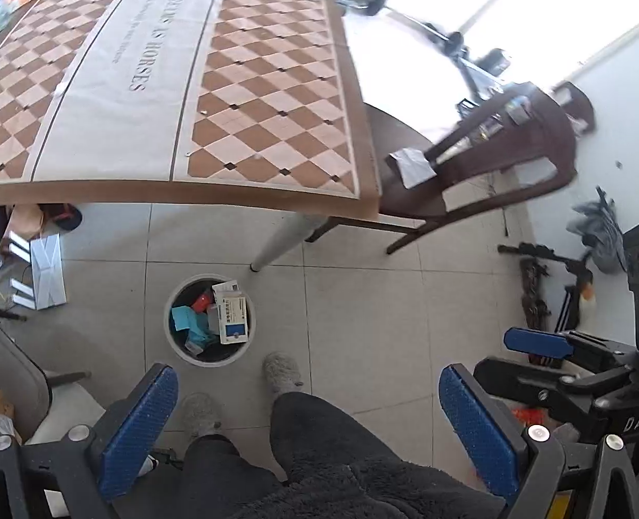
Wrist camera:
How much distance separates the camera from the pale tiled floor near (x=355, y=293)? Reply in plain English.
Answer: It's about 49.8 inches away.
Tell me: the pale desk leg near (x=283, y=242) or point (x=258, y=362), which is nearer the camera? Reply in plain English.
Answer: Looks like the pale desk leg near (x=283, y=242).
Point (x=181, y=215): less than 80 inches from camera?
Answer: yes
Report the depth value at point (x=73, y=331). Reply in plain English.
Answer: Roughly 32.0 inches.
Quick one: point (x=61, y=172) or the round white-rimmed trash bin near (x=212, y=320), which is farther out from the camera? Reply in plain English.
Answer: The round white-rimmed trash bin near (x=212, y=320) is more distant.
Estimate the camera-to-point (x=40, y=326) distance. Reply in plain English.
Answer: It's 29.9 inches away.
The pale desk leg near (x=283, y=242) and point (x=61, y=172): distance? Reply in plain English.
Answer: approx 23.0 inches
